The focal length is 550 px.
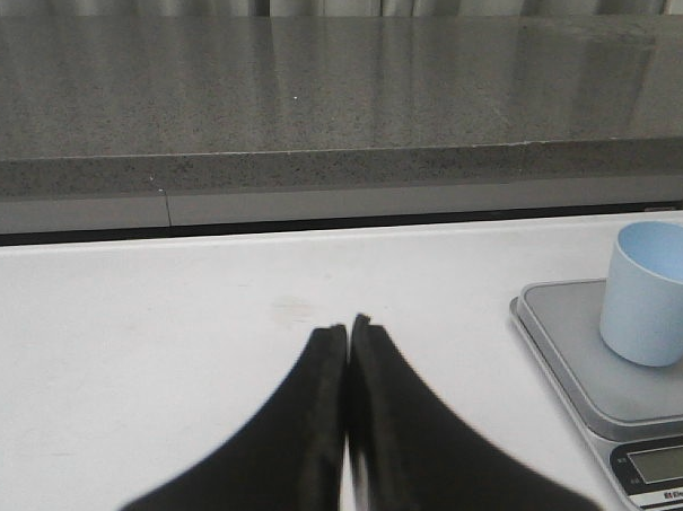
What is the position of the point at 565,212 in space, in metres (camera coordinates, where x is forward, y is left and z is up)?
(0.646, -0.261, 0.050)

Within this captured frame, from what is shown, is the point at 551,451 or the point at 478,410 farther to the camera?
the point at 478,410

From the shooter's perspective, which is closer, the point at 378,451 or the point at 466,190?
the point at 378,451

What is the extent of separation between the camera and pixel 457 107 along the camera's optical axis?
650 millimetres

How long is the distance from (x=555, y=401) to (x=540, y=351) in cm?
3.7

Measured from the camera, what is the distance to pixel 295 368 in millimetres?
102

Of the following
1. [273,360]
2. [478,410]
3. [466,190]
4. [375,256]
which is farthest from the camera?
[466,190]

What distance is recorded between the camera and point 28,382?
426 millimetres

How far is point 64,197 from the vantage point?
0.552 metres

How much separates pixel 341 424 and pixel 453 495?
0.115 ft

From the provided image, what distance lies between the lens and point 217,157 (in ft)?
1.770

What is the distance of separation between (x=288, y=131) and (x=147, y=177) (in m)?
0.151

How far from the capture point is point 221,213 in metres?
0.585

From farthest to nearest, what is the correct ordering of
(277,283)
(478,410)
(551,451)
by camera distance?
(277,283) > (478,410) > (551,451)

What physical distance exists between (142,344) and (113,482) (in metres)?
0.123

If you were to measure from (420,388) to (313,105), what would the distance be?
59.6cm

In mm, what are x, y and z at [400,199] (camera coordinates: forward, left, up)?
(603, -64, 62)

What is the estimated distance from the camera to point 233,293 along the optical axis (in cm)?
51.4

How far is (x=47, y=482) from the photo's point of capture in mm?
360

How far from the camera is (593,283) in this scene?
47.1 cm

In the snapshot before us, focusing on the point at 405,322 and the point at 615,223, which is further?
the point at 615,223

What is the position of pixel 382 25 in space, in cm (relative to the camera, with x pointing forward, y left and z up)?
(99.6, -7.4, 41.9)
